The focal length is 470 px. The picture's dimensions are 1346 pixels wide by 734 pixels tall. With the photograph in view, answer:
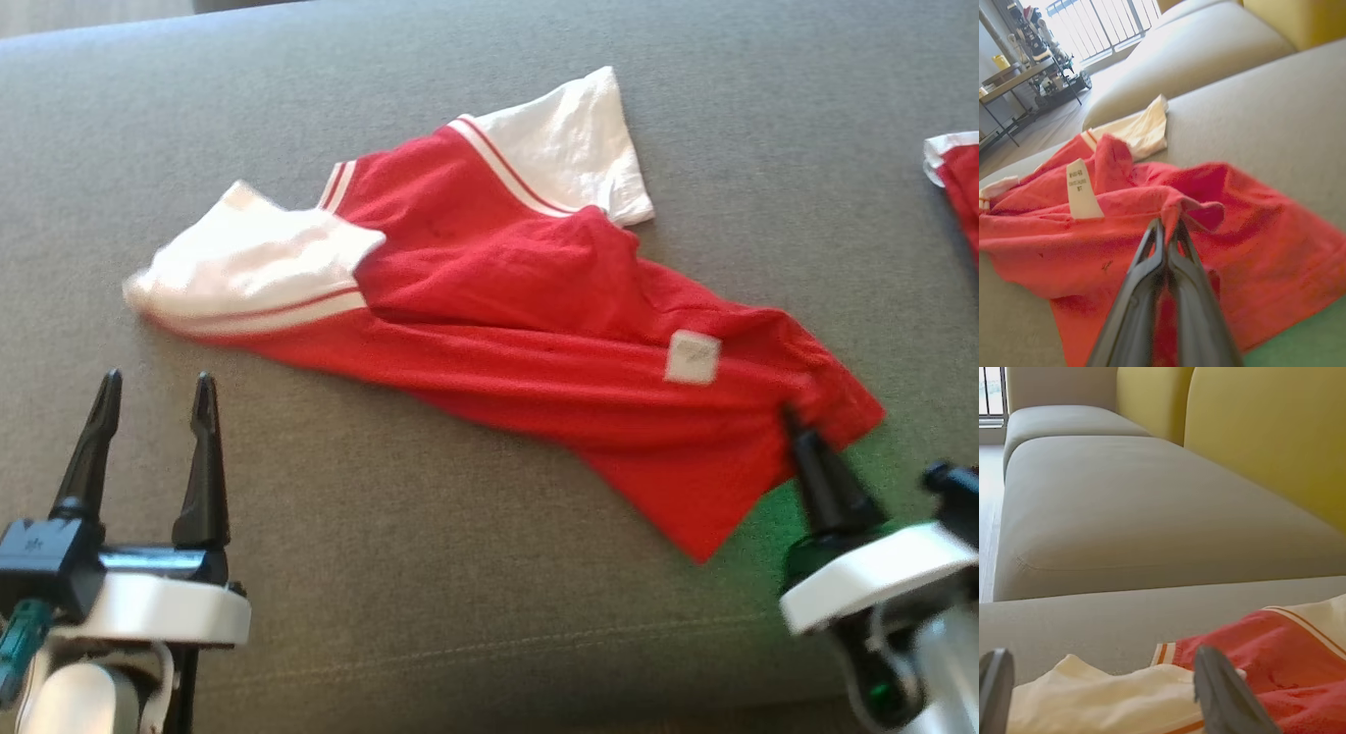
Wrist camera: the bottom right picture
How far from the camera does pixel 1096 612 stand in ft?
1.395

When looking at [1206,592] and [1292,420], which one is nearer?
[1206,592]

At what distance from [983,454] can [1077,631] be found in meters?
3.086

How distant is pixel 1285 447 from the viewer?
106.9 centimetres

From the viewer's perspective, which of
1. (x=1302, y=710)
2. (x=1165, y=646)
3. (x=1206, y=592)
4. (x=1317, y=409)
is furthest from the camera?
(x=1317, y=409)

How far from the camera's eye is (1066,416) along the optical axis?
204.0cm

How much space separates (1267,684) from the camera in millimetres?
310

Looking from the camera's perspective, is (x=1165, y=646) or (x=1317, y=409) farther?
(x=1317, y=409)

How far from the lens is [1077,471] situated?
1.043 metres

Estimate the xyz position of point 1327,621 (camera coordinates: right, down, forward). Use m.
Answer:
(0.135, 0.059, 0.404)

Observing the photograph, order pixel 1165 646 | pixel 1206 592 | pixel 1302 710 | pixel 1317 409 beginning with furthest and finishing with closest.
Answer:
pixel 1317 409
pixel 1206 592
pixel 1165 646
pixel 1302 710

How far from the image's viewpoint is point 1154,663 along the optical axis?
1.096 ft

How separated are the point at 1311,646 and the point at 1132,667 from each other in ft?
0.420

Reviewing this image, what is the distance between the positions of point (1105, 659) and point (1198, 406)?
4.446 ft

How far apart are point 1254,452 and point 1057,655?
37.41 inches

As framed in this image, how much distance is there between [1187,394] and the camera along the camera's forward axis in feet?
5.778

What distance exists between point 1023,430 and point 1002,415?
2.251m

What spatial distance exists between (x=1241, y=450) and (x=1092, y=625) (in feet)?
3.158

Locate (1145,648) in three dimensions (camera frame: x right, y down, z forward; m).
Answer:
(-0.014, 0.077, 0.365)

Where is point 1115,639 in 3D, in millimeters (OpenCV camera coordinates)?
(-39, 73, 379)

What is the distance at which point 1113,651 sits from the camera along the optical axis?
0.360 m

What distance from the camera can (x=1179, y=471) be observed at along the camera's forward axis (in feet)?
3.513
